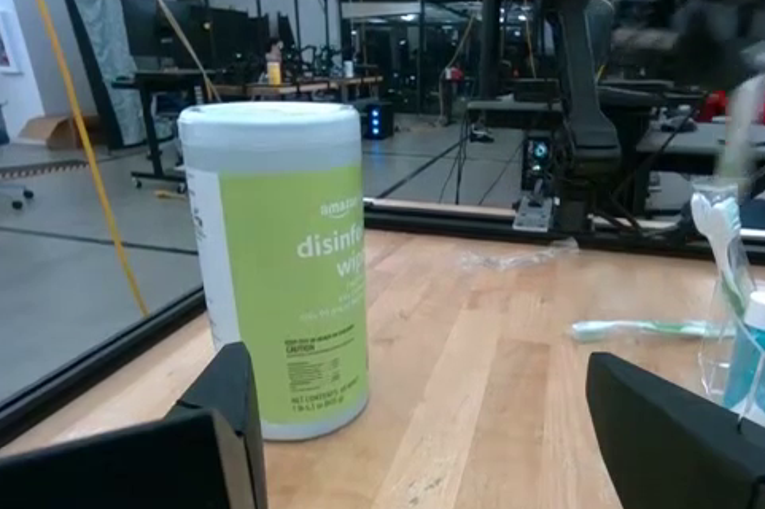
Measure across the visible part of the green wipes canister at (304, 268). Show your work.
Actual size ≈ 9.7 cm
Opposite edges: (202, 274), (363, 266)
Size in pixels = √((363 - 202)² + (274 - 266)²) = 161 px
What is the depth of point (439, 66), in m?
4.802
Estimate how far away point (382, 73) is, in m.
4.891
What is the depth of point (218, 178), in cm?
27.7
